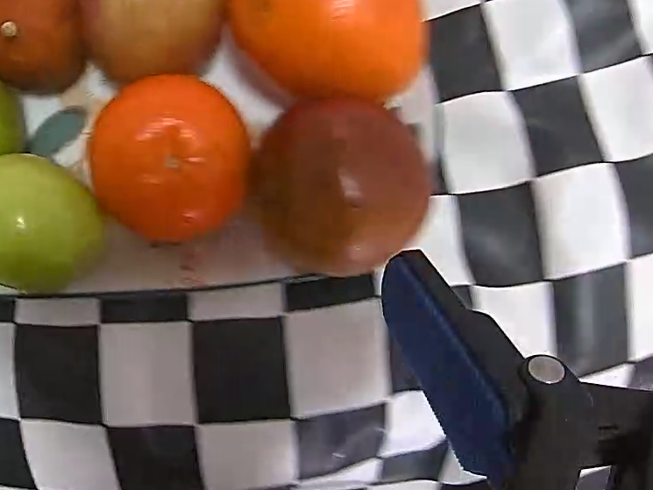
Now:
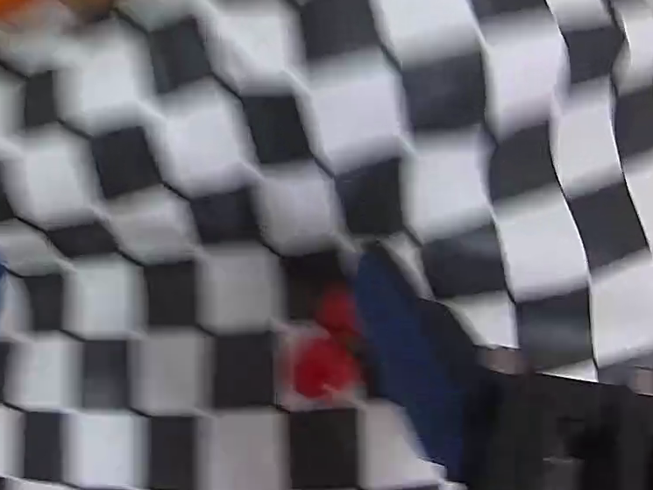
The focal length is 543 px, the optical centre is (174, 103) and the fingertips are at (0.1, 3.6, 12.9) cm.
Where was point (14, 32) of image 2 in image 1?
[196, 271]
